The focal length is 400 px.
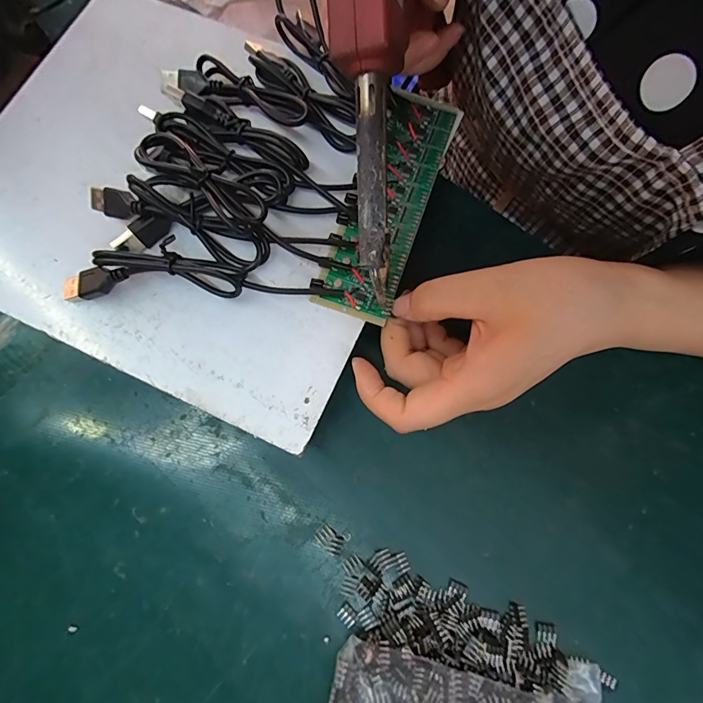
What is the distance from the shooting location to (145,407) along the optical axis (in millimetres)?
237

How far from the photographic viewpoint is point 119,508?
0.224 meters

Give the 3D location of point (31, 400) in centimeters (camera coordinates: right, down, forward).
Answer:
(-18.9, 2.9, 23.8)

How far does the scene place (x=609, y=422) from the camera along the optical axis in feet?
0.745

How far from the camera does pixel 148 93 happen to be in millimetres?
243

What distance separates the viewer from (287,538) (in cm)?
21.8

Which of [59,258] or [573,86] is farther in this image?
[59,258]

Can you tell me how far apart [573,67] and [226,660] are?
1.101 feet

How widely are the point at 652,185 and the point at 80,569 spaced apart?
343mm

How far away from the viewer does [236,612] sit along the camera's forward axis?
0.689ft

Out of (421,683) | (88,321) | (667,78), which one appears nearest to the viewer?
(667,78)

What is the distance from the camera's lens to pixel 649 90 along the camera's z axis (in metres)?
0.171

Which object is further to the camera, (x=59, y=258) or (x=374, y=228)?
(x=59, y=258)

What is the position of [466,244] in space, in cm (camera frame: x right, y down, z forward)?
(7.7, -7.2, 27.1)

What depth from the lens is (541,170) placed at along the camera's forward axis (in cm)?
22.6

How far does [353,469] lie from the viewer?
8.93 inches

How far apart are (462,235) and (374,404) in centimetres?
14.6

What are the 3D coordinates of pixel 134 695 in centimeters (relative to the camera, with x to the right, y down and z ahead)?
(-10.9, 17.2, 20.2)

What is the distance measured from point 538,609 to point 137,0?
1.440 ft

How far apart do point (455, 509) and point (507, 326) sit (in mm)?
108

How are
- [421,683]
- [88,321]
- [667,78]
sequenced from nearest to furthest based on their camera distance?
[667,78] < [421,683] < [88,321]

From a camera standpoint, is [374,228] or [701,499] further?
[701,499]

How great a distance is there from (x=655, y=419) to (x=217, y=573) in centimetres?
25.5
